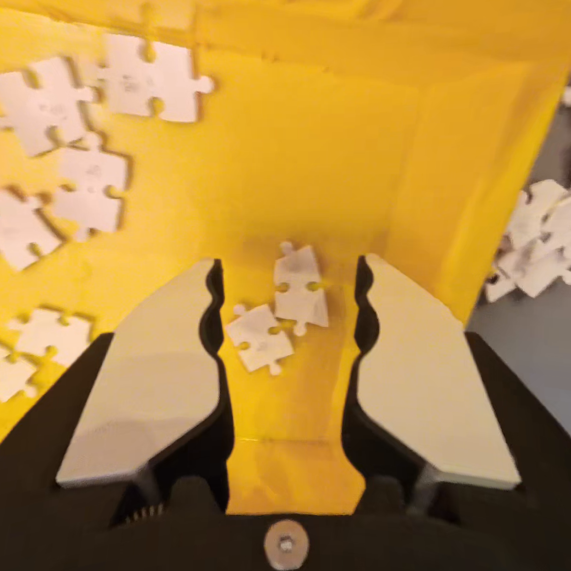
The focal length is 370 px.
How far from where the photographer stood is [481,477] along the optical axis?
2.35 inches

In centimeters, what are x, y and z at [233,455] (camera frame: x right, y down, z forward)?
(-2.7, 9.0, 19.3)

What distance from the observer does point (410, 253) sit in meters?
0.14

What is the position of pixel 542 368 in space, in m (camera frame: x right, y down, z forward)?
(0.141, 0.045, 0.198)

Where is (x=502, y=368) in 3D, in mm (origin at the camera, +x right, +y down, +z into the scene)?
(47, 18, 79)

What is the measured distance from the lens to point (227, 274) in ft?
0.54

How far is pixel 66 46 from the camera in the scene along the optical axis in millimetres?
129

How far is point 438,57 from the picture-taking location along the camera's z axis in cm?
10.6

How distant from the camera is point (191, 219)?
6.11 inches

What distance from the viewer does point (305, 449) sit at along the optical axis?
7.96 inches

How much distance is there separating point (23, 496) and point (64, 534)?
11mm

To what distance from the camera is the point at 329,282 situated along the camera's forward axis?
170mm

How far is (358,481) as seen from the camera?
0.19 m
